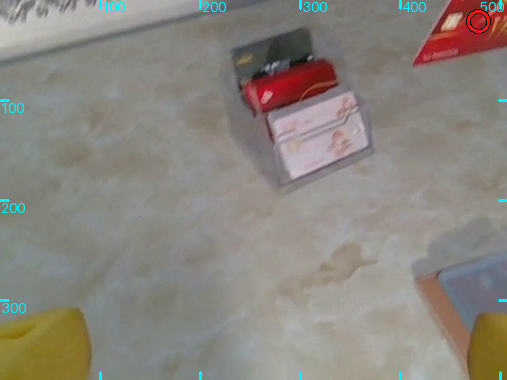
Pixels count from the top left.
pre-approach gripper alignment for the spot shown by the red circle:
right 102 millimetres, up 24 millimetres
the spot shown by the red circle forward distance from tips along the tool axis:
185 millimetres
